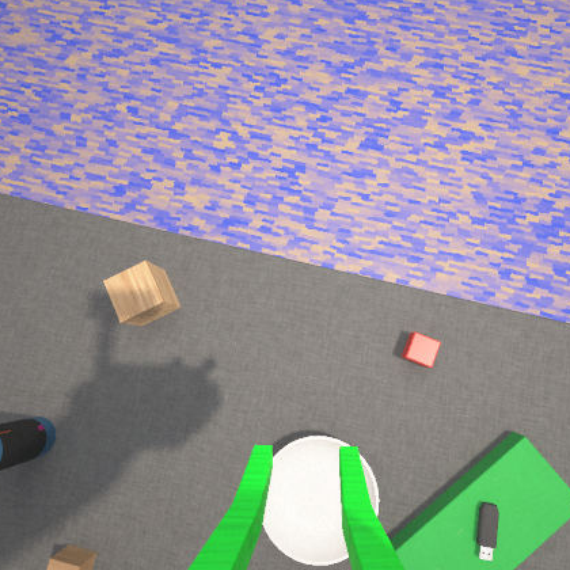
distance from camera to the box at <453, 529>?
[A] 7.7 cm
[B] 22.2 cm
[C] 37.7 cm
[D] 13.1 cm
[C]
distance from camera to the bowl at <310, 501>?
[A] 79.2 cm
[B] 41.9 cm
[B]
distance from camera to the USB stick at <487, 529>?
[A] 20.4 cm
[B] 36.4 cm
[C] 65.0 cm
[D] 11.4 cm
[B]
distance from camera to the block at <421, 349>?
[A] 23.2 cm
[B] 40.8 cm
[B]
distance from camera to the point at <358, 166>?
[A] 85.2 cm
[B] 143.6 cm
[B]
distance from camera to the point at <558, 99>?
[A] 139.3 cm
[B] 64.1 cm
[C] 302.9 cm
[A]
